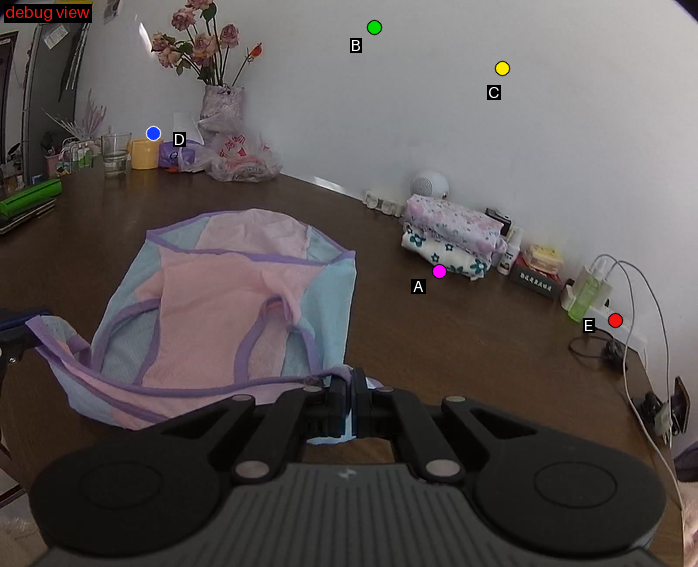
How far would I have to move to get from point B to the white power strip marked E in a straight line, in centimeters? About 83.9 cm
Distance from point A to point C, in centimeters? About 47.0 cm
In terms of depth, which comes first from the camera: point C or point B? Point C
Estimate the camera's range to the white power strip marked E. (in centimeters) About 47.1 cm
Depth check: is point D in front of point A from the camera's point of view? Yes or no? No
